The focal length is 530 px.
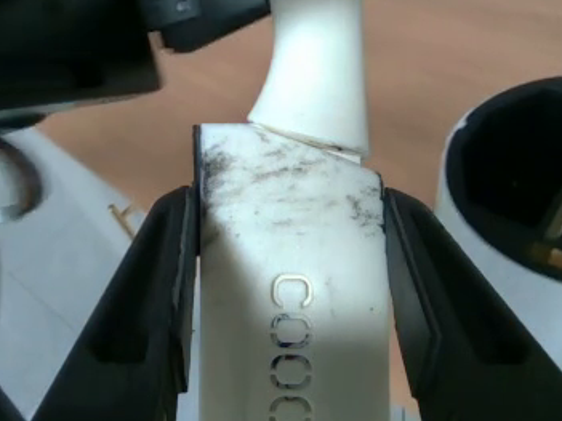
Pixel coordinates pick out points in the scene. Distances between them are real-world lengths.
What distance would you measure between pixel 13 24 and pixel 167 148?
49.0 centimetres

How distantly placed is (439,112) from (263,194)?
0.472 m

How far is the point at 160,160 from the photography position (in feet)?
2.030

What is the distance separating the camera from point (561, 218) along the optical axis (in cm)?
24.9

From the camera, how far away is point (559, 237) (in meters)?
0.242

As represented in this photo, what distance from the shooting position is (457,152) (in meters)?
0.281

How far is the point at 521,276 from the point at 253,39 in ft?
1.959

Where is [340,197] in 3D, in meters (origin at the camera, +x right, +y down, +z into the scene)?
(0.015, -0.003, 0.134)

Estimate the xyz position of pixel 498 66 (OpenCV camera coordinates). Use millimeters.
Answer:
(240, -159, 593)

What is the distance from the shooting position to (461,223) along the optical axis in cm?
24.9

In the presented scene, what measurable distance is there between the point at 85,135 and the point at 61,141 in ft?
0.117

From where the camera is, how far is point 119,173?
0.622 m

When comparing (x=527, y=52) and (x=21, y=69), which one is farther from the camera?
(x=527, y=52)

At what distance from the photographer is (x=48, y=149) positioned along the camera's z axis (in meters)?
0.716

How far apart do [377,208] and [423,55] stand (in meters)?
0.554

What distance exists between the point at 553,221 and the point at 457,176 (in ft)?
0.160

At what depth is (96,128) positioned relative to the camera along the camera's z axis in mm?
695

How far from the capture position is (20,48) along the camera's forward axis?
0.152 m

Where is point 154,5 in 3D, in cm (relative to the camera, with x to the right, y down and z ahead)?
(-4.7, -7.6, 19.3)
